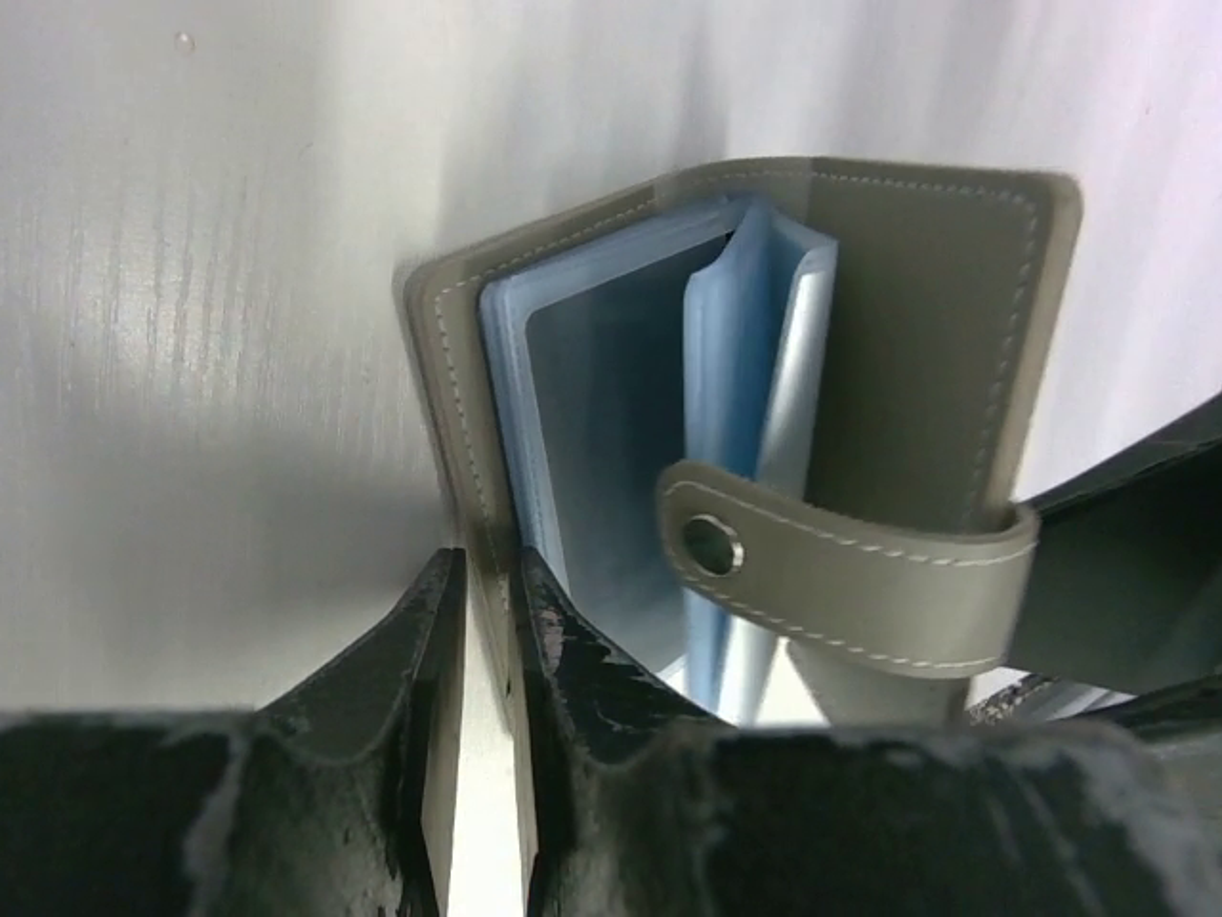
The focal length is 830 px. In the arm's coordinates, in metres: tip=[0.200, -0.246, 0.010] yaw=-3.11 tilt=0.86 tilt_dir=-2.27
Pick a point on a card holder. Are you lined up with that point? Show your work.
Card holder: at (955, 237)
Going straight down, the gripper lands at: (467, 556)
Gap right in the picture ≈ 0.039 m
Gap up in the picture ≈ 0.057 m
Picture right, in the arm's axes = (cos(yaw), sin(yaw)) = (cos(-3.11), sin(-3.11)) = (-1.000, -0.032)
Picture up, in the arm's axes = (-sin(yaw), cos(yaw)) = (0.032, -1.000)
Move = gap right * picture right + gap up * picture up = 0.039 * (-1.000, -0.032) + 0.057 * (0.032, -1.000) = (-0.037, -0.058) m
Target = tip + move = (0.200, -0.246) + (-0.037, -0.058) = (0.163, -0.304) m
Length of the move = sqrt((-0.037)^2 + (-0.058)^2) = 0.069 m
Lined up (within 0.02 m)? 0.069 >= 0.02, so no
